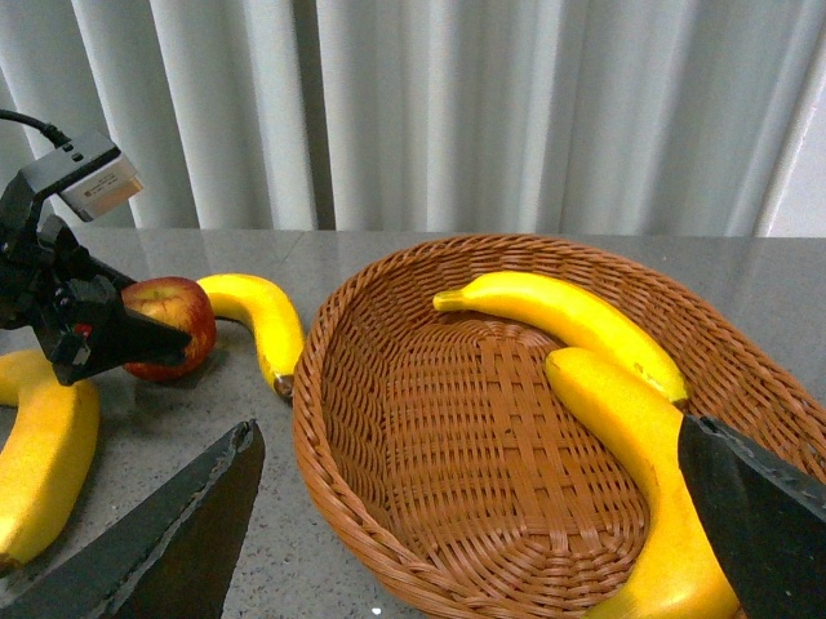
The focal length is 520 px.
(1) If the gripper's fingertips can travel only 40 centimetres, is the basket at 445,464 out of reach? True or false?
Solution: False
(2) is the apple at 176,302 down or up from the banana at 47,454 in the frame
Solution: Up
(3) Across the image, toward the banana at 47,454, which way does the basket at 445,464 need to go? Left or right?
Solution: Left
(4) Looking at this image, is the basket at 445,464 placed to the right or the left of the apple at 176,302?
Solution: Right
